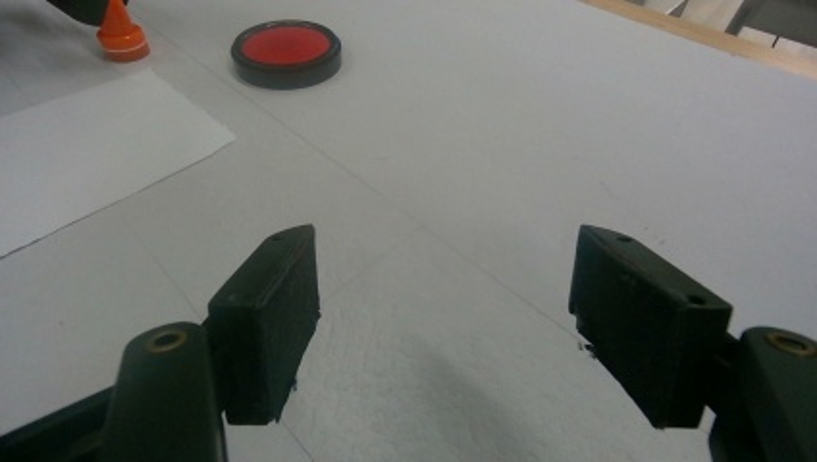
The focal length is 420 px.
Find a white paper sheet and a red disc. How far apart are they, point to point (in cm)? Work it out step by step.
White paper sheet: at (108, 139), depth ≈ 21.5 cm
Red disc: at (282, 45), depth ≈ 26.6 cm
Gap in the image plane ≈ 10.3 cm
Depth gap = 26.6 - 21.5 = 5.1 cm
Distance = √(gap in the image plane² + depth gap²) = √(10.3² + 5.1²) = 11.5 cm
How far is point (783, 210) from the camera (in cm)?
20.1
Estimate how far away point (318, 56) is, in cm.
25.5
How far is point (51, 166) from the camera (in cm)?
20.0
